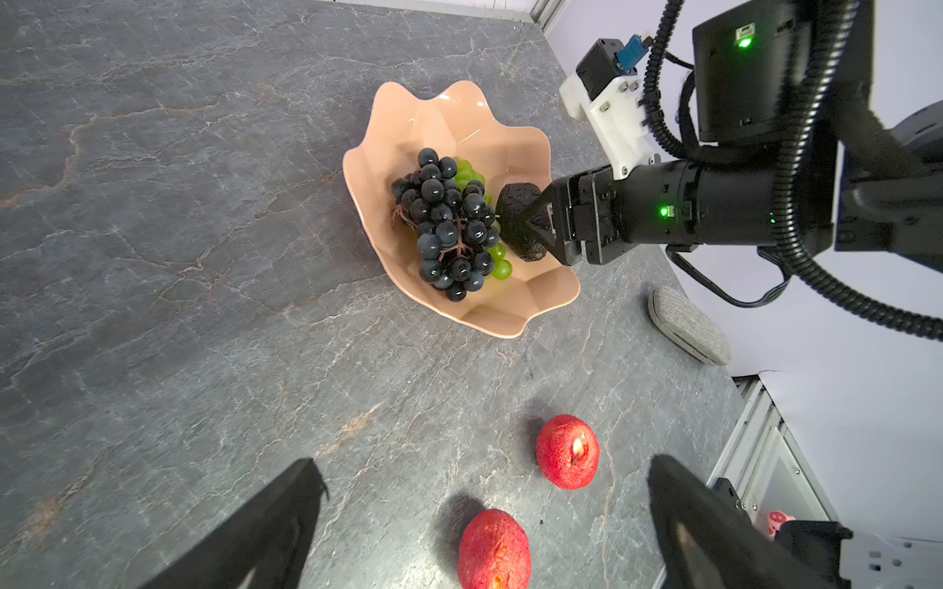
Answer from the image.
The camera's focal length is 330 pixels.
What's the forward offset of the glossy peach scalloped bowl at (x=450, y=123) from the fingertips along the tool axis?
333 millimeters.
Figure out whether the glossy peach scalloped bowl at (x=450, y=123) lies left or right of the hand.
Left.
